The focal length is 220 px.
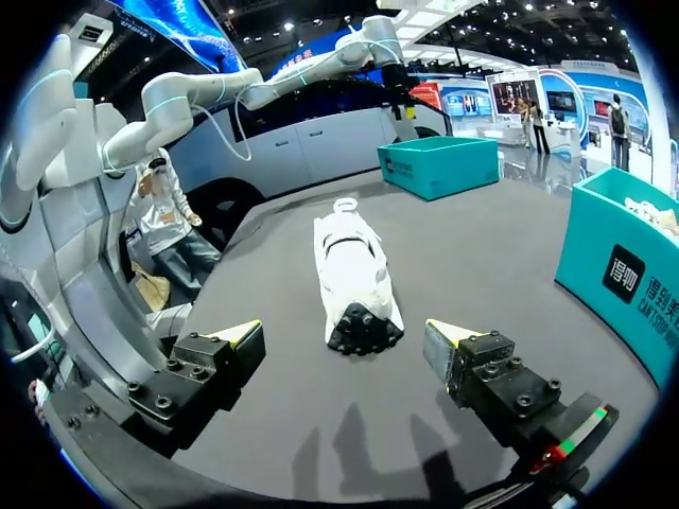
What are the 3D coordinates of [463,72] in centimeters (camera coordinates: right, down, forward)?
(349.8, -507.3, 449.6)

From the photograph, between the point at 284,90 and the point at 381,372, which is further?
the point at 284,90

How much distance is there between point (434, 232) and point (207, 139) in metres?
2.852

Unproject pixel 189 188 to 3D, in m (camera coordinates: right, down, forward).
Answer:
(-1.989, -0.718, 2.324)

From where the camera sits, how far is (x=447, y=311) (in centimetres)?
25.0

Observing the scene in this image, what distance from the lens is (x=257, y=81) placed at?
1.995ft

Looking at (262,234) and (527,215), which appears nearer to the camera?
(527,215)

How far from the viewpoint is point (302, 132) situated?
8.004 feet

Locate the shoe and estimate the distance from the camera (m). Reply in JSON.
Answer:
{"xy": [355, 278], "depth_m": 0.202}

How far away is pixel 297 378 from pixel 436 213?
0.454m

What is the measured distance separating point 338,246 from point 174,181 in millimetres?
1557

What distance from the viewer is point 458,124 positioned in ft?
17.006

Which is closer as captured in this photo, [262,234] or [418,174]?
[418,174]

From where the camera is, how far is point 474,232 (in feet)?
1.266

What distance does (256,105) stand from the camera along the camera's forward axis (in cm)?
65.7

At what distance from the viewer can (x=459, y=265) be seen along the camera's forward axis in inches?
12.55

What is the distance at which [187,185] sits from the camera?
7.541 feet

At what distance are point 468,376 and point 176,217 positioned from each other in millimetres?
1584
